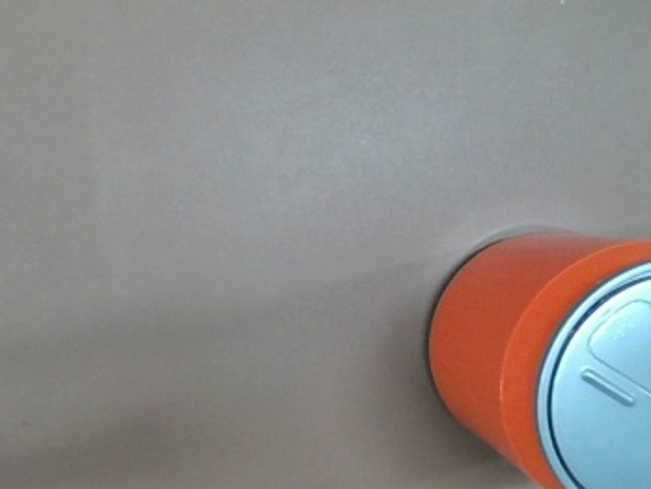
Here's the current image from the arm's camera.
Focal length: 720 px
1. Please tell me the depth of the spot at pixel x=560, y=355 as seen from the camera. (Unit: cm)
roughly 43.1 cm
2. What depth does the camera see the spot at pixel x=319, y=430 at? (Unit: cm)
roughly 62.1 cm
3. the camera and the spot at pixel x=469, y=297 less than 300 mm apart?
no
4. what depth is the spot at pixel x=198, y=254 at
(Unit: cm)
roughly 60.3 cm
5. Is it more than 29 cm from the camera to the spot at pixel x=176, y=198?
yes
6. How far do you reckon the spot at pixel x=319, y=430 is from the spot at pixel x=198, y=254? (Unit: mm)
roughly 185 mm
